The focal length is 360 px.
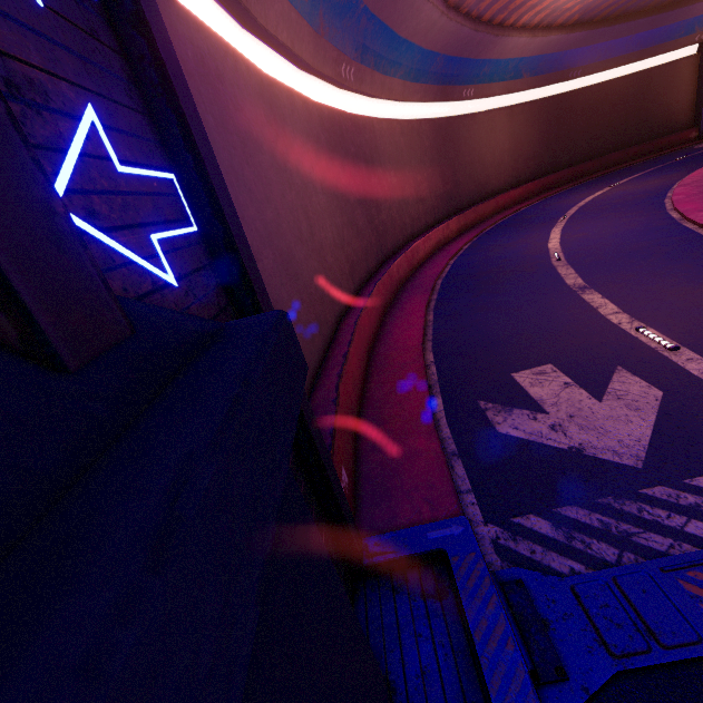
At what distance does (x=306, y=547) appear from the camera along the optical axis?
7.42 feet

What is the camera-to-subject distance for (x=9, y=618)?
575 mm

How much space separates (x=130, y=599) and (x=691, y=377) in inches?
351

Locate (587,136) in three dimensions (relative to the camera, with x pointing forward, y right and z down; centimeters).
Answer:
(3459, 2284, -2078)

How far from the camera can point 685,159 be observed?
28.5 metres

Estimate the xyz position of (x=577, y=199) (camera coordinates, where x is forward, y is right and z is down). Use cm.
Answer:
(2582, 1634, -1094)

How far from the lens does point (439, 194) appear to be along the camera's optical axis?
24.5 m

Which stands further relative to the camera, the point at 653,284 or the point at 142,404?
the point at 653,284

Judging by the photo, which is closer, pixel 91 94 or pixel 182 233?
pixel 91 94

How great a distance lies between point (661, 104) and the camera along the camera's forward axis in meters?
35.3

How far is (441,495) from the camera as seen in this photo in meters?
5.56

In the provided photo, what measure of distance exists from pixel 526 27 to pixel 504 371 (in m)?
28.8

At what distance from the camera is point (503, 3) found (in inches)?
792

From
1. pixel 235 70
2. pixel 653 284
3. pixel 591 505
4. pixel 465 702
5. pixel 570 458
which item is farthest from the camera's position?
pixel 653 284

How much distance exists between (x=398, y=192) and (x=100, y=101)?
1941 centimetres

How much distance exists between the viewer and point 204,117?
5123mm

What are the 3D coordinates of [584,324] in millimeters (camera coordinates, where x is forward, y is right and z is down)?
(9388, 6129, -697)

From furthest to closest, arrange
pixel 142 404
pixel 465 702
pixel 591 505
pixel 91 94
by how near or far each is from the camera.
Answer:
pixel 591 505
pixel 465 702
pixel 91 94
pixel 142 404

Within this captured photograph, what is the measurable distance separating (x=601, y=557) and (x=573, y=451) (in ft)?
6.05

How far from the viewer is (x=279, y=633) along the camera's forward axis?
1619 millimetres

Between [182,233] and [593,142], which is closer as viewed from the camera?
[182,233]

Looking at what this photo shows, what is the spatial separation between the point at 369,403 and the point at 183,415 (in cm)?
756

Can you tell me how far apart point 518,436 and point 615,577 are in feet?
8.72
